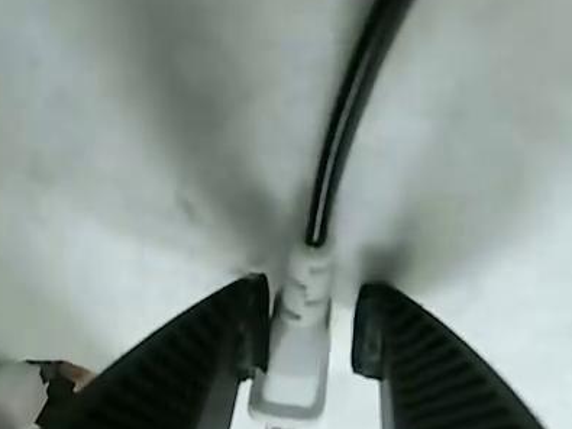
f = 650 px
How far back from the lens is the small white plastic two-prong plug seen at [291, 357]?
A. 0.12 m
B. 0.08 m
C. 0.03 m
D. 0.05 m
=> A.
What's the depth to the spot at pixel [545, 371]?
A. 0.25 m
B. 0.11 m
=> B.
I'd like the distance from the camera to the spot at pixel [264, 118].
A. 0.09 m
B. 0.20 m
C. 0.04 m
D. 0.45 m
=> A.
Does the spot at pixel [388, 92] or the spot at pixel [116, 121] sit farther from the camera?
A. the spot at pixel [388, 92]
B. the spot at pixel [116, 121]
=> B.
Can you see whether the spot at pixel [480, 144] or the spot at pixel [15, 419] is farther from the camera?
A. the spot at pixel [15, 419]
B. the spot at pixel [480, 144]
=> A.
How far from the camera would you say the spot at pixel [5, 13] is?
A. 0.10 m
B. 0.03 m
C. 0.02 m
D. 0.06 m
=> A.
